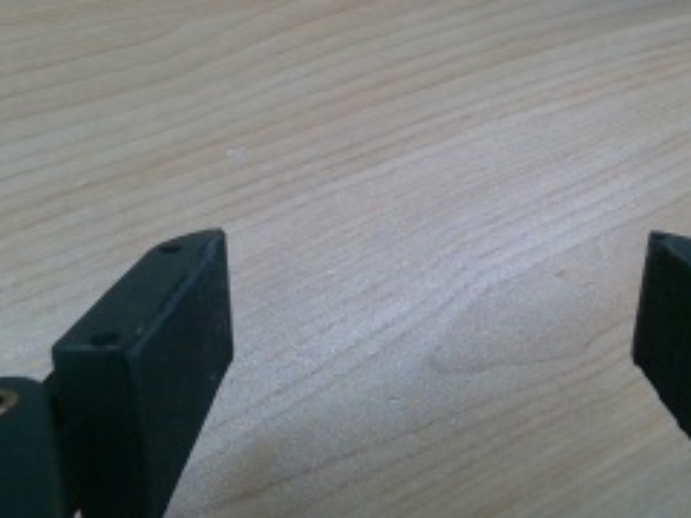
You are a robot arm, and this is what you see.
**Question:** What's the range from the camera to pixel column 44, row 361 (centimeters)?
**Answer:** It's roughly 12.7 centimeters from the lens.

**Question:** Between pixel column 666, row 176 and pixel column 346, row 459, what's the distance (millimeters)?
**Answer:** Around 115 millimeters.

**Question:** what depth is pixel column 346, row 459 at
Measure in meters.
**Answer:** 0.120 meters from the camera.

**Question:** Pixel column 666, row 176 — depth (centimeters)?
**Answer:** The depth is 16.5 centimeters.

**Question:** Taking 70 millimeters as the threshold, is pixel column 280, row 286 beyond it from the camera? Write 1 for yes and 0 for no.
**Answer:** 1

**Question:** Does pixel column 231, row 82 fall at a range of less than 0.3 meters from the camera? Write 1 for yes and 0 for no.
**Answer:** 1

